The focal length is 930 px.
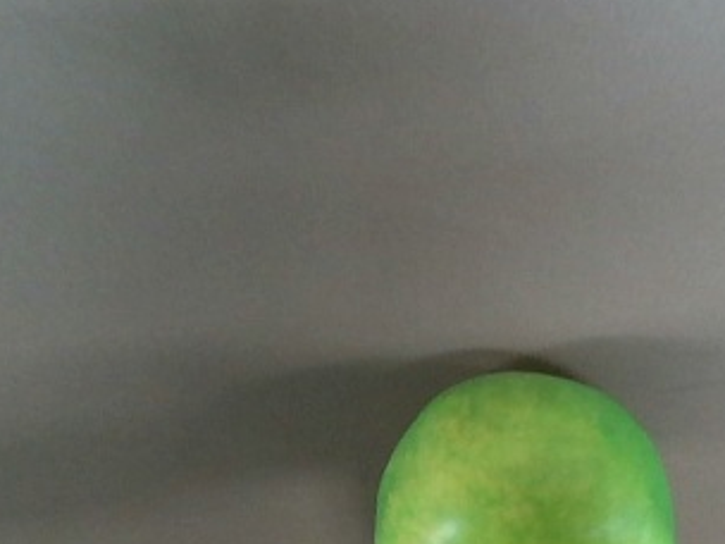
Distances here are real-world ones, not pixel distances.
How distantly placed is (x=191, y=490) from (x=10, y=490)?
5.6cm

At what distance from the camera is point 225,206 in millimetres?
259

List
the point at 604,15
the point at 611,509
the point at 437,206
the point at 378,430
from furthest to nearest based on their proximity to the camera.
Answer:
the point at 378,430 → the point at 437,206 → the point at 604,15 → the point at 611,509

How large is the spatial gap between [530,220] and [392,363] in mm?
58

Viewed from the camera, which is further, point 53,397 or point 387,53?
point 53,397

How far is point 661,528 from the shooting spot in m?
0.218

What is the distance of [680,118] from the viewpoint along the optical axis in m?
0.234

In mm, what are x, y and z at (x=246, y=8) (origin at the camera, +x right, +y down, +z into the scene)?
(-27, -64, 242)

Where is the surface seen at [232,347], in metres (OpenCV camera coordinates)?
(-0.036, 0.022, 0.273)

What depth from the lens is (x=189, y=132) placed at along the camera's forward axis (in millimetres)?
254

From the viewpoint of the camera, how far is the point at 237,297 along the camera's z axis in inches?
10.53

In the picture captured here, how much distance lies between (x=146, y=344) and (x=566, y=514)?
0.434 ft

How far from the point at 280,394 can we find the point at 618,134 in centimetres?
12.1

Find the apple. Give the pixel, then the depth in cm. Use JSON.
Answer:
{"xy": [525, 526], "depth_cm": 20.8}

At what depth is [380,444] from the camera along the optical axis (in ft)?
0.906

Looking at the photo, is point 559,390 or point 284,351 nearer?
point 559,390

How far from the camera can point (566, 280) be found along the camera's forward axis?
0.252m

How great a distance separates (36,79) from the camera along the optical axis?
255mm
